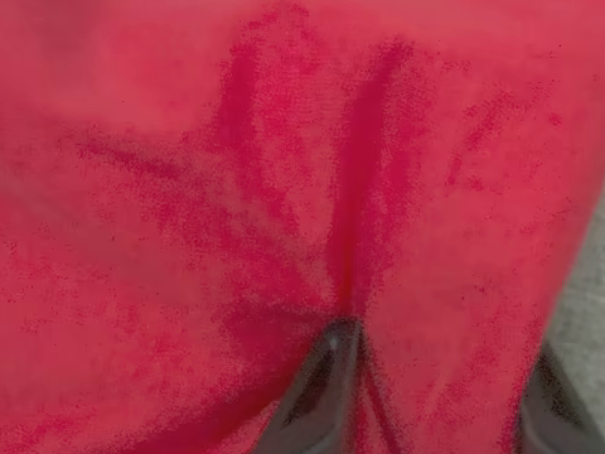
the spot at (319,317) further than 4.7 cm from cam yes
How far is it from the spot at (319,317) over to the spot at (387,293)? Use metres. Roughly 0.013 m in a straight line.
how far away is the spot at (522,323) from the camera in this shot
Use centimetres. It's 8.9 cm away.
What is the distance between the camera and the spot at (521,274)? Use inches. 3.5 in, roughly.
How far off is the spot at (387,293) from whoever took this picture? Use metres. 0.100 m from the camera.
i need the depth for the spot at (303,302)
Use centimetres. Roughly 10.7 cm from the viewpoint.
